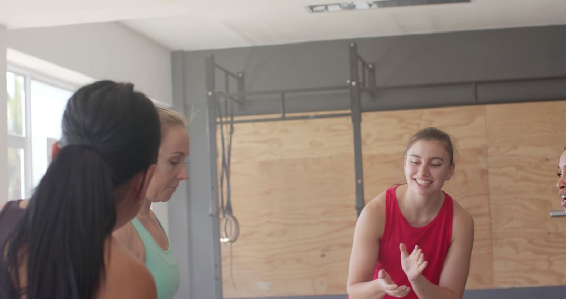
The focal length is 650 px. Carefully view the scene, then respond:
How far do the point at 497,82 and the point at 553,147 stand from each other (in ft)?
2.76

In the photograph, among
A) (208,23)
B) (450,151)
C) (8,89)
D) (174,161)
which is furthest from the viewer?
(208,23)

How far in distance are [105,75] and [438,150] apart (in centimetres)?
312

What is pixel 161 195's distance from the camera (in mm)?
1702

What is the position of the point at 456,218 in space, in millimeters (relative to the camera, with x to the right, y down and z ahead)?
(616, 245, 2293)

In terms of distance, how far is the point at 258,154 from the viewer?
574cm

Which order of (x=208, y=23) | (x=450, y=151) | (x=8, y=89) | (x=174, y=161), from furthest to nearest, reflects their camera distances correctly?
1. (x=208, y=23)
2. (x=8, y=89)
3. (x=450, y=151)
4. (x=174, y=161)

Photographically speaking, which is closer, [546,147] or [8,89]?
[8,89]

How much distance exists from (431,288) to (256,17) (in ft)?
10.7

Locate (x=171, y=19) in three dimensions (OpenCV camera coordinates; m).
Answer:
(-0.85, -0.99, 4.90)

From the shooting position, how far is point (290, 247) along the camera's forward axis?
570cm

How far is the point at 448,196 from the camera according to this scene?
7.75ft

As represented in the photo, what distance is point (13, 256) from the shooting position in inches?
35.2

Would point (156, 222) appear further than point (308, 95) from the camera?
No

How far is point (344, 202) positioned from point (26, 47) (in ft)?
9.64

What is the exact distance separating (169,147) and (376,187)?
406 cm

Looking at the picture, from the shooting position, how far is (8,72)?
13.4 feet

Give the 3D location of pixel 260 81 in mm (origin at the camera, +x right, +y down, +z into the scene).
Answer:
(-200, -613, 5781)

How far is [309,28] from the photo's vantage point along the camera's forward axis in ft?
17.4

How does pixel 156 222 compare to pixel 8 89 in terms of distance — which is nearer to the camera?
pixel 156 222

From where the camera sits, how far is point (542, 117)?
5414mm

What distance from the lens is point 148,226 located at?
5.49 ft

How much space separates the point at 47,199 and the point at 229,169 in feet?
15.9
